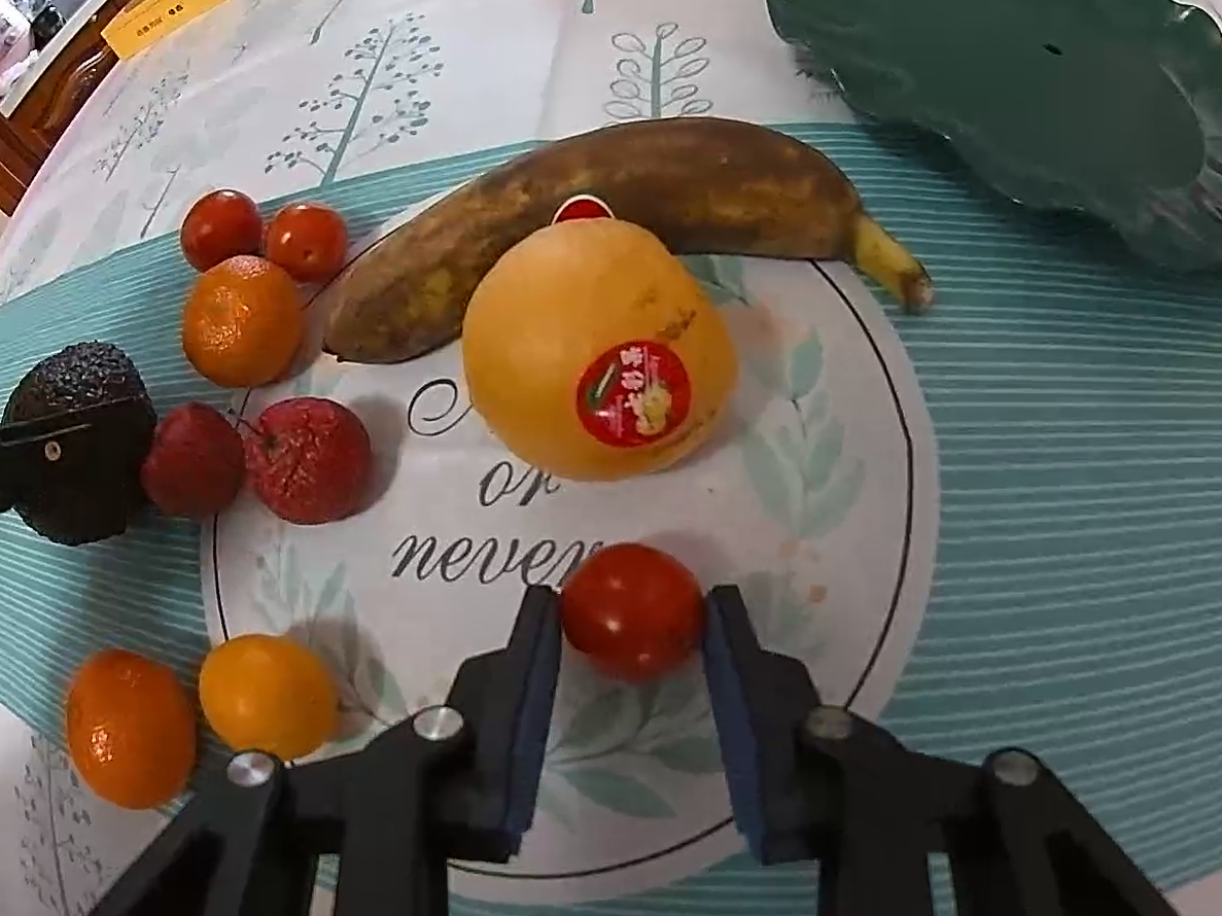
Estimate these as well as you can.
Q: If the image were rotated 180 degrees, which side would the avocado be on, left or right?
A: Right.
Q: When passing the brown banana over to the avocado, does the object travel leftward in the photo?
A: Yes.
Q: To drag the dark green scalloped plate at (1100, 96) toward the centre of the photo, which way should it be pulled, right or left?
A: Left.
